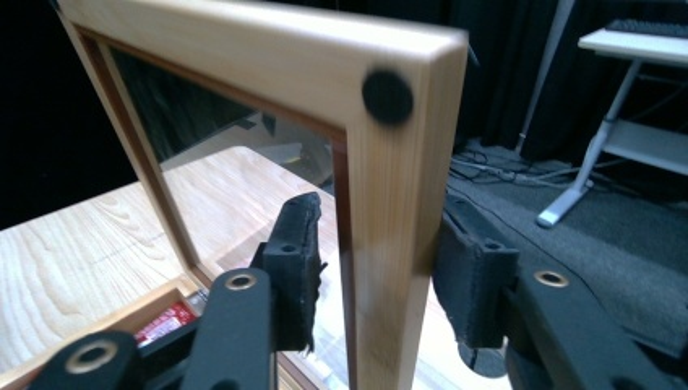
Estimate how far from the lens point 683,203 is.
About 5 ft.
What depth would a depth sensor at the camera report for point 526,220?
Estimated at 5 ft.
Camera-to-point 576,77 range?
Its depth is about 5 ft.
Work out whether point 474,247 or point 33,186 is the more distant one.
Point 33,186 is farther.
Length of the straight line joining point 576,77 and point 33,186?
About 7 ft, straight-line.
